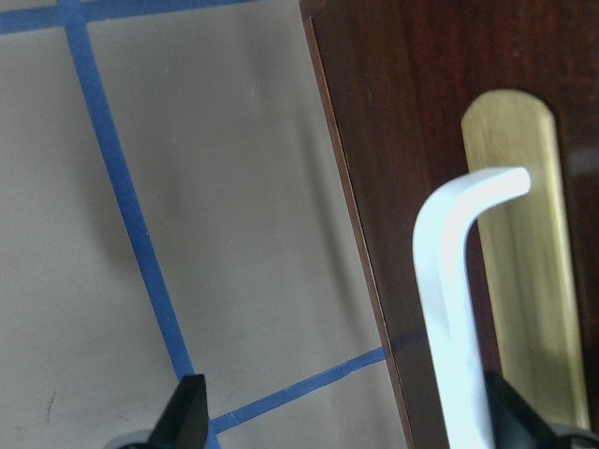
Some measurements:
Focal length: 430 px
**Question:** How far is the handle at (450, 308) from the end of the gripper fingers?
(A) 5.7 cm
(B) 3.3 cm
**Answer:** (A) 5.7 cm

